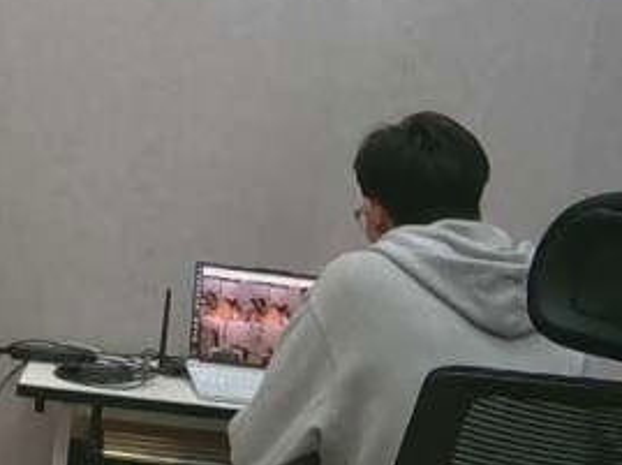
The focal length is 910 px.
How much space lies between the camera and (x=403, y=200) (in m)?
1.350

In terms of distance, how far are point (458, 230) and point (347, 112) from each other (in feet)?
3.139

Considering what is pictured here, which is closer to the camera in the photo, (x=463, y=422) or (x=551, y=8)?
(x=463, y=422)

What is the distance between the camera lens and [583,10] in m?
2.326

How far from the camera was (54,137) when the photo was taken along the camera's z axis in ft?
6.735

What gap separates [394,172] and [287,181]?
0.840 meters

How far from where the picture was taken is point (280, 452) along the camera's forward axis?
120.8 centimetres

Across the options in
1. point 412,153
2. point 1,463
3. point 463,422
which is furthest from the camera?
point 1,463

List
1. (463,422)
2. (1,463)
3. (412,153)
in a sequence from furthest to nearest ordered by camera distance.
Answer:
(1,463) → (412,153) → (463,422)

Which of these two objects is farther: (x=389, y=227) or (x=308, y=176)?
(x=308, y=176)

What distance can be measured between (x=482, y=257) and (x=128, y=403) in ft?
2.289

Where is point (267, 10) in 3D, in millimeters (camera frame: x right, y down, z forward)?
(-108, -514, 2160)

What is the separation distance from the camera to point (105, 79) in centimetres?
207.8

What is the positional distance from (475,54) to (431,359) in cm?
126.0

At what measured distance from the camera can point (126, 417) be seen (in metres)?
1.667

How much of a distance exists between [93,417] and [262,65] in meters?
0.941

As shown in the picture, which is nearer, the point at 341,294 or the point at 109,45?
the point at 341,294

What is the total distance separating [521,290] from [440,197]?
188 millimetres

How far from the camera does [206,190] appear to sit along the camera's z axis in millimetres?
2131

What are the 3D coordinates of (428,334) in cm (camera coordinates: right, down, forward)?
(14.7, 13.2, 118.6)

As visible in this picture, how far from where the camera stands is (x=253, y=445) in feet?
4.062

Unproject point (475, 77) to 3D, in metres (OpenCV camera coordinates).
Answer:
(0.380, -0.364, 2.269)

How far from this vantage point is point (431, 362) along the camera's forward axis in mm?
1175
